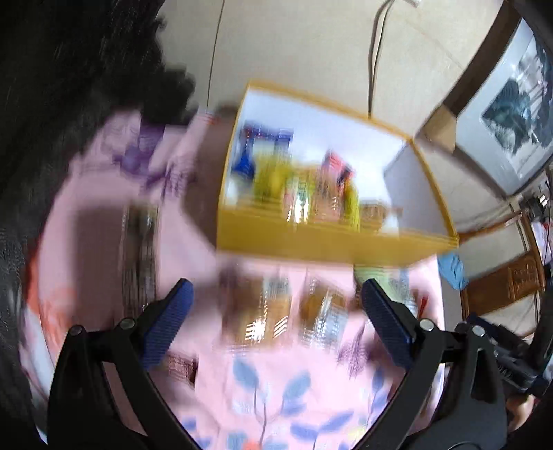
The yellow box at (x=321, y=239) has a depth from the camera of 0.193 m.
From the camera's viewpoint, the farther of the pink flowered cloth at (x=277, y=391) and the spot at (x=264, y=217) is the pink flowered cloth at (x=277, y=391).
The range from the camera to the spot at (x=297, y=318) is 0.243 m.
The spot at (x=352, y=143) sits 0.359 m from the camera.
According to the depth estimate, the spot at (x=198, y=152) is 0.327 m from the camera.
